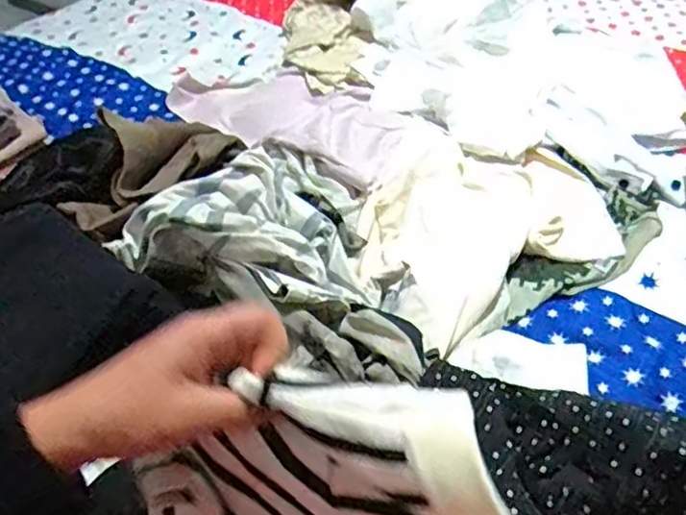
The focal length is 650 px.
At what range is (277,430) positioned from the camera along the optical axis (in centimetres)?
33.5

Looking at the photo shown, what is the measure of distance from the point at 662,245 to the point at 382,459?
0.536 m

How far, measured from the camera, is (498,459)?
0.459m

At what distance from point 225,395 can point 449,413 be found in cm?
11.2

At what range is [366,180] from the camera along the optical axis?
75.9cm

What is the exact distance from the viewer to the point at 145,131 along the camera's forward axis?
2.576ft

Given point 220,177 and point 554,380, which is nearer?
point 554,380

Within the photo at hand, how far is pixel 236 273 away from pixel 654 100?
2.037ft

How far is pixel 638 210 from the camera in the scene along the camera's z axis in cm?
74.0

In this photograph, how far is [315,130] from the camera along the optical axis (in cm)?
83.0

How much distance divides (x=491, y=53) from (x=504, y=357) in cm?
57.0

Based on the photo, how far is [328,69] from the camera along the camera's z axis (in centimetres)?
105.7

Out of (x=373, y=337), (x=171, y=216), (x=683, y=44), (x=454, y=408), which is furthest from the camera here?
(x=683, y=44)

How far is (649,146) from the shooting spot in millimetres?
823

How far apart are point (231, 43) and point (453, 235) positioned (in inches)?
27.48

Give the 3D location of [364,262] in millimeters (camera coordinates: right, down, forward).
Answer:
(24, 6, 718)

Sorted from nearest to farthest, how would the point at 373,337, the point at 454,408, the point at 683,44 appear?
the point at 454,408
the point at 373,337
the point at 683,44

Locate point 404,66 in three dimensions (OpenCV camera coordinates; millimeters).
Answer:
(95, -297, 1009)

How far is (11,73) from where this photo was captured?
1142 mm

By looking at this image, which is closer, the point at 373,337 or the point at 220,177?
the point at 373,337

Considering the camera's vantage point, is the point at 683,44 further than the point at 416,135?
Yes

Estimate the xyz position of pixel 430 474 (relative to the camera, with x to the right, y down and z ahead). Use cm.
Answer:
(4.0, 9.8, 29.3)

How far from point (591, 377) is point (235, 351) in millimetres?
411
